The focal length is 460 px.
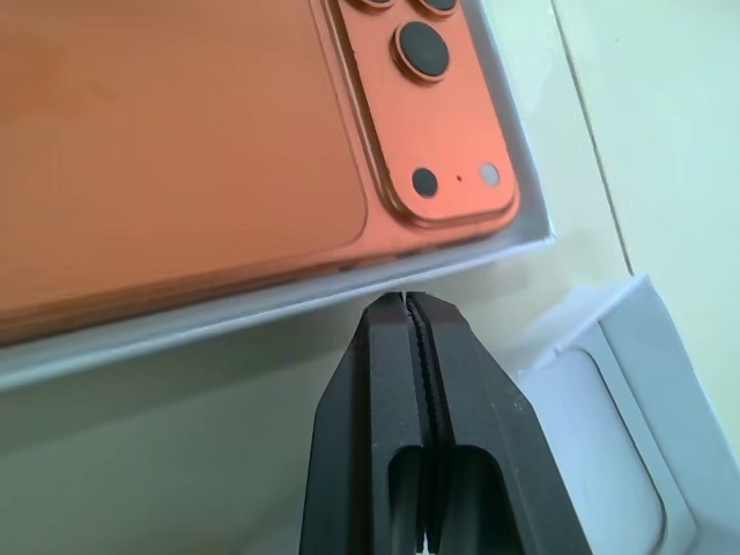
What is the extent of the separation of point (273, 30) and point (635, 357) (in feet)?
0.493

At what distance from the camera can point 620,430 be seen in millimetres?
155

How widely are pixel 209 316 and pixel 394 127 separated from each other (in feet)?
0.204

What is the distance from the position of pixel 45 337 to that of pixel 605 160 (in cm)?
20.3

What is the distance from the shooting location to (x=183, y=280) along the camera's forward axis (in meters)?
0.082

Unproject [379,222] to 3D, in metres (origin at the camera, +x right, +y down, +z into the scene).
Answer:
(0.004, -0.013, 0.107)

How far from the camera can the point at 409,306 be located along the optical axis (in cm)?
9.0

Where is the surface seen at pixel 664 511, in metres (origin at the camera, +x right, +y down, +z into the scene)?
(0.103, 0.081, 0.156)

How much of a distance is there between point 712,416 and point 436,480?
0.137m

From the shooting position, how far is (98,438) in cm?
8.7

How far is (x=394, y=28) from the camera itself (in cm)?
11.7

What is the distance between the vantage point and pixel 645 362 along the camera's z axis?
15.4cm

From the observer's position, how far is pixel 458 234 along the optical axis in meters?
0.119

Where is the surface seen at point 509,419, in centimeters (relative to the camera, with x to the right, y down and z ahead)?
(2.0, 2.0, 6.3)

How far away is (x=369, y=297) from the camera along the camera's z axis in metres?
0.120

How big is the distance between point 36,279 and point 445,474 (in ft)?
0.228

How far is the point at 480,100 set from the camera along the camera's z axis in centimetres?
12.8

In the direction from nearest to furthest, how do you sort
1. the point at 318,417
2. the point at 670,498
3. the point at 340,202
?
1. the point at 318,417
2. the point at 340,202
3. the point at 670,498

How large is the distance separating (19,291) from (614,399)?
0.552ft

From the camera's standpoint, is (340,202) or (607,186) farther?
(607,186)

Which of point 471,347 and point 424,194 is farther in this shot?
point 424,194

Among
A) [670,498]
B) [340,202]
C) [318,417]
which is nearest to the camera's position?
[318,417]
